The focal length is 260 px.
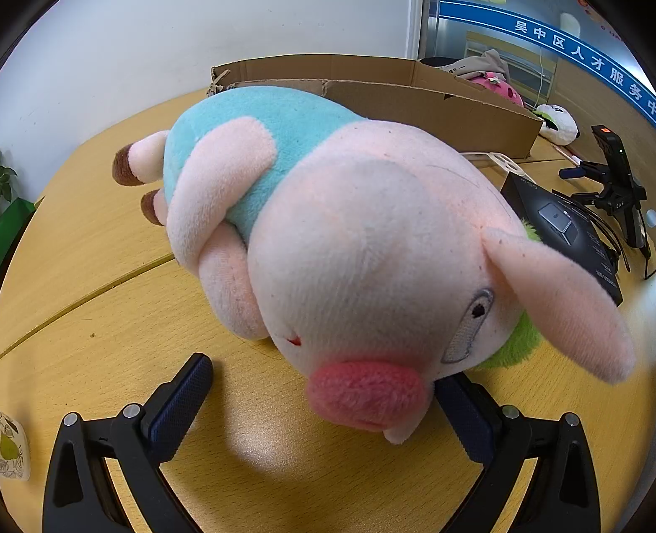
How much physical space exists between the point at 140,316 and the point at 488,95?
564 mm

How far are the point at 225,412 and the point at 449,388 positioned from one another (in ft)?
0.34

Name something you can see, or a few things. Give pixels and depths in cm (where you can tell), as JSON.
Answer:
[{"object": "wooden table", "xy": [95, 252]}, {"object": "pig plush", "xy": [351, 244], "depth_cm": 5.3}]

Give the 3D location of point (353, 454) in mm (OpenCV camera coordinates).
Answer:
(12, 84, 94)

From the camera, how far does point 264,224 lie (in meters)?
0.06

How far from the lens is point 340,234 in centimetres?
5.3

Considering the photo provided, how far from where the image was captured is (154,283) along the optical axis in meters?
0.15

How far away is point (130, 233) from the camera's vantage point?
0.571 feet

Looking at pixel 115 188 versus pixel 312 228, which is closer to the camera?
pixel 312 228

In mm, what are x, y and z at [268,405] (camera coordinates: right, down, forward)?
(-28, 66, 107)

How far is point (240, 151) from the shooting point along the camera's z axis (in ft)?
0.20

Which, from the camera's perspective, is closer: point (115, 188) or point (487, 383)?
point (487, 383)

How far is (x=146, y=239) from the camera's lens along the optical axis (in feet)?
0.56

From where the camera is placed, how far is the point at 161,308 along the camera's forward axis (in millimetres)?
136

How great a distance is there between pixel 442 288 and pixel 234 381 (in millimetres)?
107

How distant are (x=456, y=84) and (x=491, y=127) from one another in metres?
0.26

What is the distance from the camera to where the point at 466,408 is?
7.3cm

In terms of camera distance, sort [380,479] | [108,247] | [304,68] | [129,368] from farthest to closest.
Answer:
[304,68] > [108,247] > [129,368] > [380,479]
